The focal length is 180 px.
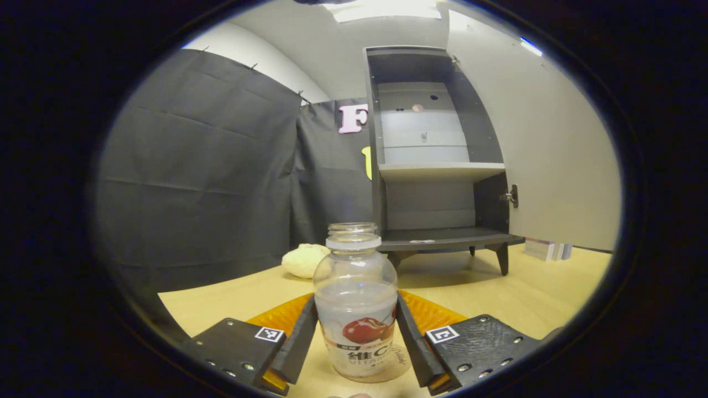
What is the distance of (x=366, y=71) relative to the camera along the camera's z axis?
42.2 cm

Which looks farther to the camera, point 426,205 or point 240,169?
point 240,169

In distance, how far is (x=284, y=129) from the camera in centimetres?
113.7

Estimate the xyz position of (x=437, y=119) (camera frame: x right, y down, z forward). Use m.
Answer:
(0.360, -0.409, 0.627)

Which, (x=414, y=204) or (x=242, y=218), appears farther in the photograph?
(x=242, y=218)

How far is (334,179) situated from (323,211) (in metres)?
0.24

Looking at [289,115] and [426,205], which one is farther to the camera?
[289,115]

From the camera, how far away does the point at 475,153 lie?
507 millimetres

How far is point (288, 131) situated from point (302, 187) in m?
0.51

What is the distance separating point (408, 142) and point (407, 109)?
199mm

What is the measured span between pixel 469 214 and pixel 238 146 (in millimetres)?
1150

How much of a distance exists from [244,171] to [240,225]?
34.2cm

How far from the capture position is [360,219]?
1.05 metres

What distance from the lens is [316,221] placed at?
111.1 cm

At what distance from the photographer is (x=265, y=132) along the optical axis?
0.98 metres

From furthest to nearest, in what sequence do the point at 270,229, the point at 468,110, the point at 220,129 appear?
the point at 270,229 → the point at 220,129 → the point at 468,110

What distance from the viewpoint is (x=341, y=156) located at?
3.720 feet

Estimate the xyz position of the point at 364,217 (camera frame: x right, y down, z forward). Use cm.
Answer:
(6.4, 10.3, 104.6)

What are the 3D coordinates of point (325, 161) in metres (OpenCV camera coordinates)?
(-0.191, -0.309, 1.147)

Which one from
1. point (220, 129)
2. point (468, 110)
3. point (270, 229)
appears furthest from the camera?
point (270, 229)

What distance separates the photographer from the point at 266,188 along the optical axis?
98.1 centimetres

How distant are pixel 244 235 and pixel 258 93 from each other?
1066mm

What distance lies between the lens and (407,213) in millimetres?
566
